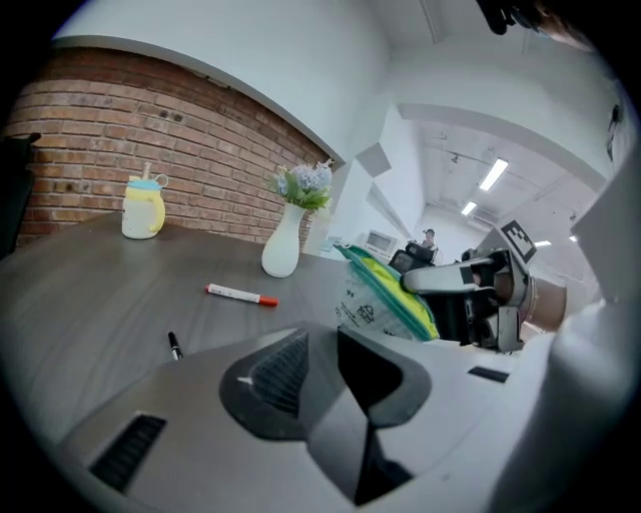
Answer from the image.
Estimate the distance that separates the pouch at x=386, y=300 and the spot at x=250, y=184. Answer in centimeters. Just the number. 90.6
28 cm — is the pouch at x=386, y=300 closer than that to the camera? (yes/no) Yes
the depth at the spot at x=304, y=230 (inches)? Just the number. 49.6
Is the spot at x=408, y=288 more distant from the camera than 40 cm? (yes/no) No
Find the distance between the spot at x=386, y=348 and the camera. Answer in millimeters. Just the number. 73
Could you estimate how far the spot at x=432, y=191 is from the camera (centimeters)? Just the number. 393.5
